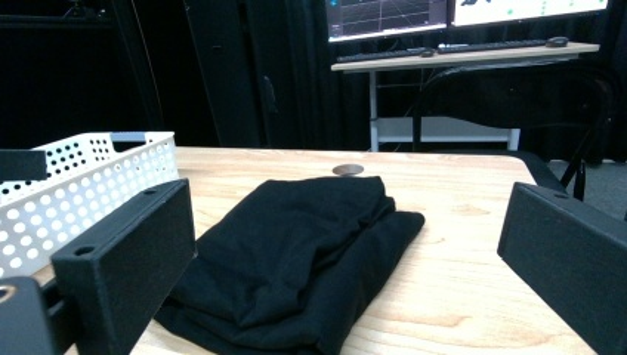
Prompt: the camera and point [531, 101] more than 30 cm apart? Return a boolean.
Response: True

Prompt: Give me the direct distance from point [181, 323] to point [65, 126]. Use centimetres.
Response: Around 121.0 cm

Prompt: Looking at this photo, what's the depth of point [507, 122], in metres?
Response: Around 0.774 m

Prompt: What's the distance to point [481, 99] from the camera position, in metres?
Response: Around 0.751 m

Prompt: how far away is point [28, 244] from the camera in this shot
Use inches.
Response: Around 12.7 in

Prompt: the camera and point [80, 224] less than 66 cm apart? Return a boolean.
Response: True

